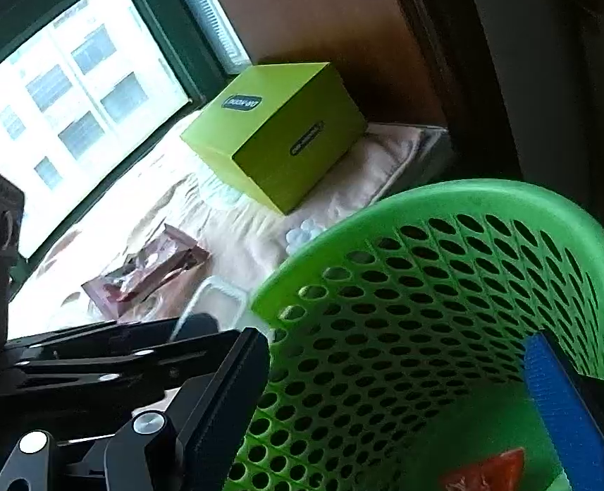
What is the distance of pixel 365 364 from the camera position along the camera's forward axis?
14.52 inches

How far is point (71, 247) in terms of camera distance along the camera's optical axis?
0.785 m

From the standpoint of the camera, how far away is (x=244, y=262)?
42.1 cm

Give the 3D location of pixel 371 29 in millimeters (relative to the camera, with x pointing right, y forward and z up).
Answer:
(59, 374, 205)

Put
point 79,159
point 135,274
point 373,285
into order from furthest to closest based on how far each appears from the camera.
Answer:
point 79,159 → point 135,274 → point 373,285

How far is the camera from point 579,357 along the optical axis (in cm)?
25.1

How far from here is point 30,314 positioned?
684mm

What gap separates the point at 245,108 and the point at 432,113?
0.199 m

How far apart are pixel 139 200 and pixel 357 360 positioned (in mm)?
537

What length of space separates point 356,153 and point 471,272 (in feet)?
0.623

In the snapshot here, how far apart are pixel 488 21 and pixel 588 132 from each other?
0.368 meters

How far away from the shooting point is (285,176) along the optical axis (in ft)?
1.401

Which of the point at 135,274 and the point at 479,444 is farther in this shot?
the point at 135,274

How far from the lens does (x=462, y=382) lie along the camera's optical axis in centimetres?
39.5

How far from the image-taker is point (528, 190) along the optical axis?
0.230 metres

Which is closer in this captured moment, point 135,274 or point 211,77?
point 135,274

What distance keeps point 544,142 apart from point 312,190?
1.128ft

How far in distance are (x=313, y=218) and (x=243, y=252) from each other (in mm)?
80

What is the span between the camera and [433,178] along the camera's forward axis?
40.7cm

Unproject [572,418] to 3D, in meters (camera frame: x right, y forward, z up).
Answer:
(0.056, 0.074, -0.039)

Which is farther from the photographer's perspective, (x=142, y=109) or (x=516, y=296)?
(x=142, y=109)

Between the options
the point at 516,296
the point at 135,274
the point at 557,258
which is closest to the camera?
the point at 557,258

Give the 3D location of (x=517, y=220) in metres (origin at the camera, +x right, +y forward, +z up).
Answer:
(0.133, 0.247, 0.015)
